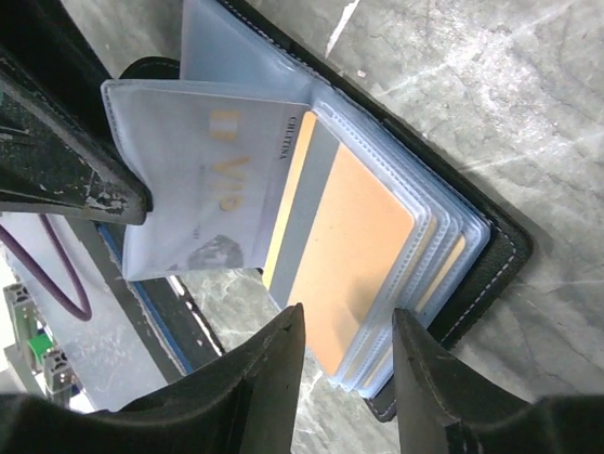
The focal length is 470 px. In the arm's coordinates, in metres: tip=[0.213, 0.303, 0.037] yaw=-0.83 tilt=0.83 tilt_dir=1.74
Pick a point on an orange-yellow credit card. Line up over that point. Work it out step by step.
Orange-yellow credit card: pixel (352, 249)
Where the gripper would land: (360, 308)
Offset right in the picture ≈ -0.004 m
Offset up in the picture ≈ 0.020 m
Picture right, in the arm's axes = (cos(yaw), sin(yaw)) = (cos(-0.83), sin(-0.83)) = (0.675, -0.738)
Picture up, in the arm's axes = (-sin(yaw), cos(yaw)) = (0.738, 0.675)
Move = offset right · picture right + offset up · picture up = -0.004 · (0.675, -0.738) + 0.020 · (0.738, 0.675) = (0.012, 0.016) m
New position = tip + move = (0.213, 0.303) + (0.012, 0.016) = (0.225, 0.319) m
Distance to move = √(0.012² + 0.016²) = 0.02000 m
Lined up before moving (within 0.02 m)? 0.02000 ≥ 0.02, so no
